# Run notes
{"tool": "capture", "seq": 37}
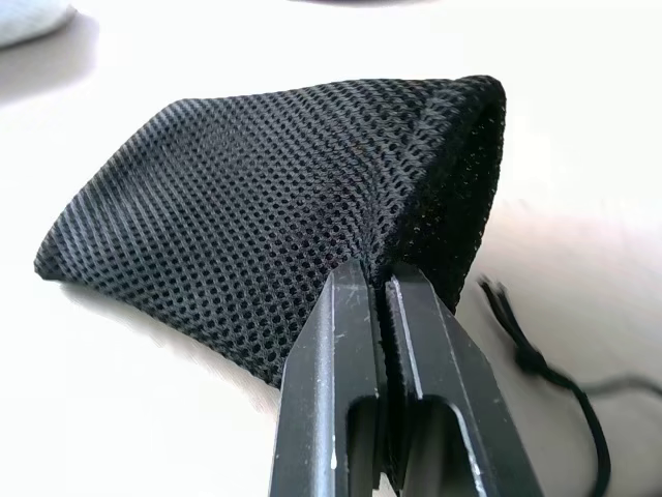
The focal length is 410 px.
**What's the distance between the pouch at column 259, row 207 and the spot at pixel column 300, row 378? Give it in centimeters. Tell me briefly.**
Close to 8.9cm.

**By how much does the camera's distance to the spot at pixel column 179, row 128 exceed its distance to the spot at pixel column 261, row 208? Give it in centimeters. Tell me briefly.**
Approximately 3.8cm.

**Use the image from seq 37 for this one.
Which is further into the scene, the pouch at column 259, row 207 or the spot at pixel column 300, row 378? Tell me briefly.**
the pouch at column 259, row 207

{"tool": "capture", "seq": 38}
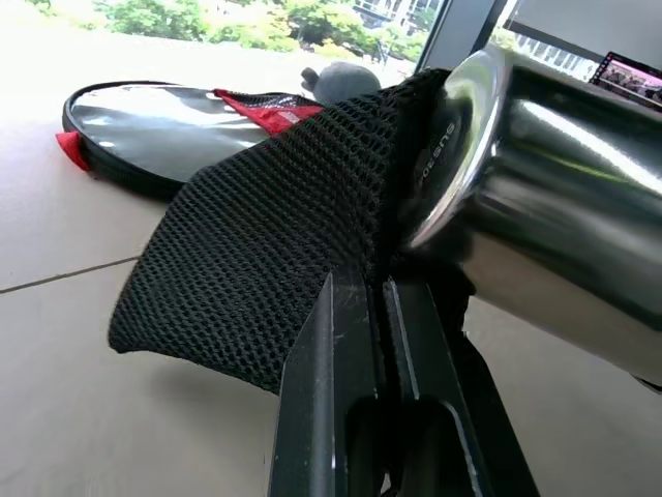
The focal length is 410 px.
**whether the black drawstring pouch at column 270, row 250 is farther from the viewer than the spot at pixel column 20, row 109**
Nope.

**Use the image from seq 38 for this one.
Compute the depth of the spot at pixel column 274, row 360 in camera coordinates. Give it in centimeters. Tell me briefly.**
Estimated at 10.6cm.

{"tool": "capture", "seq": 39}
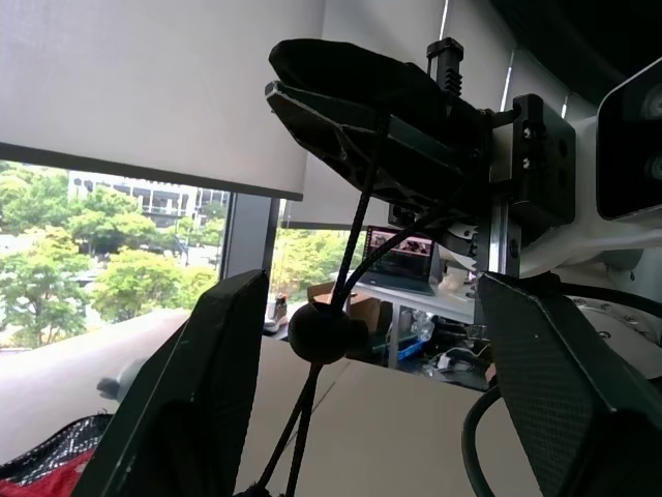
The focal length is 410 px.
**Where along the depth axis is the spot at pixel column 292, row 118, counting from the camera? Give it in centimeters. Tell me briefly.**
12.2cm.

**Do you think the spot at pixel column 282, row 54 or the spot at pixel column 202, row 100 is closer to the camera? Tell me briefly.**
The spot at pixel column 282, row 54, it seems.

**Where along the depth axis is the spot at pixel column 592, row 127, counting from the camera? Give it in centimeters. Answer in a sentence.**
It's 14.3cm away.

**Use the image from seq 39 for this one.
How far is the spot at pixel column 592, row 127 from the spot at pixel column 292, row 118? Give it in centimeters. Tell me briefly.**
Straight line: 10.7cm.

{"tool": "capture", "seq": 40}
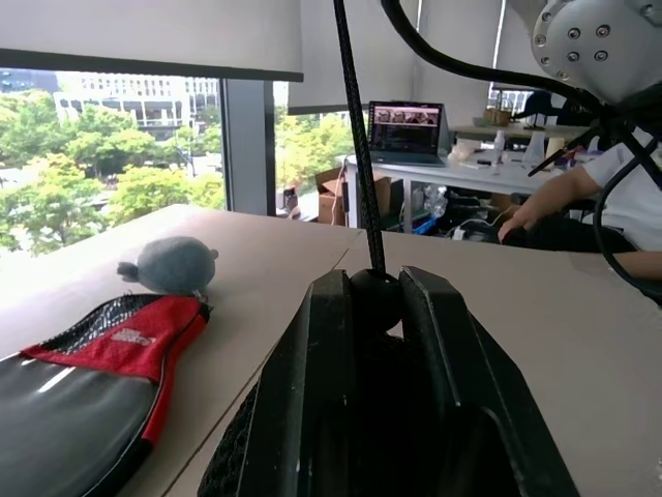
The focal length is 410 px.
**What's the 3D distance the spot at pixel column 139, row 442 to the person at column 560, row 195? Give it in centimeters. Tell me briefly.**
Approximately 96.8cm.

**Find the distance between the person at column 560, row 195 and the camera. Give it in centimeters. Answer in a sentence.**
Its depth is about 93.2cm.

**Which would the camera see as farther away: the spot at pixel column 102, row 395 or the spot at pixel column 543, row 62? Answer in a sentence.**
I'd go with the spot at pixel column 102, row 395.

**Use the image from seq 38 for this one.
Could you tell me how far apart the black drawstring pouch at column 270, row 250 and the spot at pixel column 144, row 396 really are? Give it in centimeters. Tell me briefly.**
Roughly 8.6cm in a straight line.

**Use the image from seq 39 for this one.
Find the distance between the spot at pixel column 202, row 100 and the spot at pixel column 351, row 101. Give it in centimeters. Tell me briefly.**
Close to 69.9cm.

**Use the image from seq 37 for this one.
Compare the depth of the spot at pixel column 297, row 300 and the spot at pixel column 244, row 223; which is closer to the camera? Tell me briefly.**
Going with the spot at pixel column 297, row 300.

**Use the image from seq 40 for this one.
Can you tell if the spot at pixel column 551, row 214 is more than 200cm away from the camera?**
Nope.

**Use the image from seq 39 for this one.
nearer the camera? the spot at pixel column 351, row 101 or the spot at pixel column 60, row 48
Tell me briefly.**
Closer: the spot at pixel column 351, row 101

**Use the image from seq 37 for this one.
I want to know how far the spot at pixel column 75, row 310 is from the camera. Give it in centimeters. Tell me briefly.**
Somewhere near 17.1cm.

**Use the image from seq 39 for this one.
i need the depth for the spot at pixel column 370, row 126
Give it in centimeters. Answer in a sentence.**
That's 12.2cm.

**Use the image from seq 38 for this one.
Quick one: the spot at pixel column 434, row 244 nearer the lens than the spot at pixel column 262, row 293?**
Yep.

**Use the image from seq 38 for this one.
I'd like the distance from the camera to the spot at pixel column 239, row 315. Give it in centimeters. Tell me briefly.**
Maybe 11.9cm.

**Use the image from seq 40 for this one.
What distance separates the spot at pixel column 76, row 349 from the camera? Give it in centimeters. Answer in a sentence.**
The camera is 32.6cm from the spot at pixel column 76, row 349.

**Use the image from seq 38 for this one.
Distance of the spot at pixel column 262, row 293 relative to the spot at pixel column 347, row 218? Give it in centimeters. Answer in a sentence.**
It comes to 3.5cm.

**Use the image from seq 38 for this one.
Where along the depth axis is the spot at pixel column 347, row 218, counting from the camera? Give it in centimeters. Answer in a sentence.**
The camera is 10.3cm from the spot at pixel column 347, row 218.

